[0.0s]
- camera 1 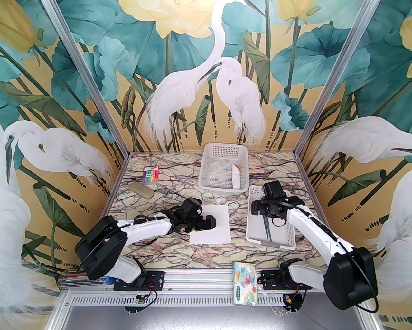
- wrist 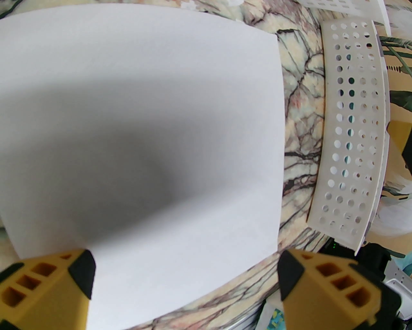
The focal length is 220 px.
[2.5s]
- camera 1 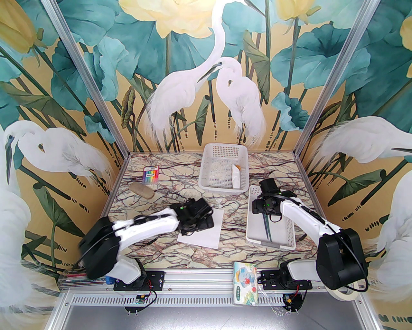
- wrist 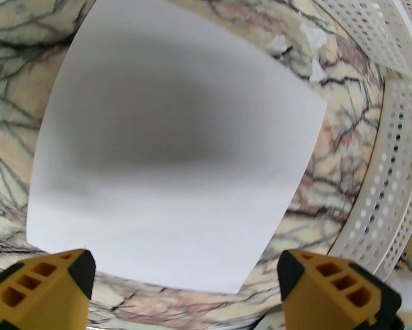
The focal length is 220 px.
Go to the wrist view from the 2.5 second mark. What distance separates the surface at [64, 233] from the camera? around 13.0cm
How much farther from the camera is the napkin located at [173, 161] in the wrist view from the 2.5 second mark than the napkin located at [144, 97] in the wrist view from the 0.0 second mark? 3.8cm
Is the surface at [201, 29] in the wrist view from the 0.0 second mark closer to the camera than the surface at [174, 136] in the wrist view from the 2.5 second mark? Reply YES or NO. YES
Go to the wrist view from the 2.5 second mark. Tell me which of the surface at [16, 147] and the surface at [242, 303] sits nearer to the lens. the surface at [16, 147]
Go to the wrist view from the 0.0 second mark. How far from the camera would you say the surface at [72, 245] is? around 8.8cm
